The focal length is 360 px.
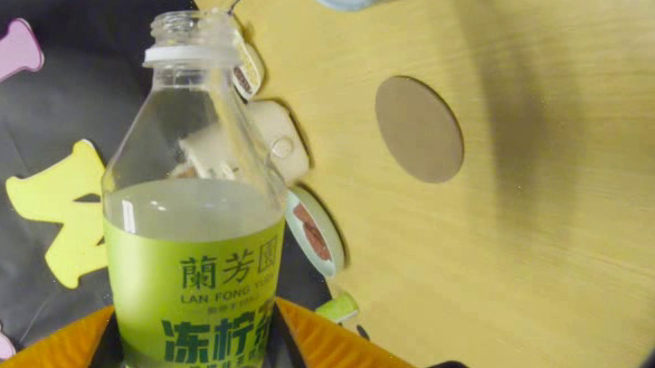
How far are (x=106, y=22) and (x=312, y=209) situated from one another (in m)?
0.61

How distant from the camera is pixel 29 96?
1.801 ft

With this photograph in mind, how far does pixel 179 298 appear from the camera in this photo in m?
0.10

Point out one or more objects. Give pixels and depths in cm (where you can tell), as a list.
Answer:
- clear juice bottle (191,238)
- wooden table (577,194)
- round brown coaster (418,129): 31.8 cm

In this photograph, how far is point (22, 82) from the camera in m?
0.53

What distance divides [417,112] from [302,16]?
190 millimetres

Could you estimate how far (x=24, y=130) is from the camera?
0.56 meters

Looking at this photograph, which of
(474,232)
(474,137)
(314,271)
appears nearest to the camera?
(474,137)

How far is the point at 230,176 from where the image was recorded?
10.0 centimetres

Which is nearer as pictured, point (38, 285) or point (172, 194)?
point (172, 194)

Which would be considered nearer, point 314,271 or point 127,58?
point 127,58

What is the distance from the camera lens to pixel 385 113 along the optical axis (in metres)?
0.36

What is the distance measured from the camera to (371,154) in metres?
0.44

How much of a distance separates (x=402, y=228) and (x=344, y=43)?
10.32 inches

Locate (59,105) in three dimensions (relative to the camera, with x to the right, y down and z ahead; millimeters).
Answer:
(-549, -189, 584)

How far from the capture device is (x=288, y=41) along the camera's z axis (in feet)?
1.47

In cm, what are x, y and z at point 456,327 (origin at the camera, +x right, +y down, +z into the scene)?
(19.0, 20.8, 41.5)

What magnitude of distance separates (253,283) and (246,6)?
0.52 m
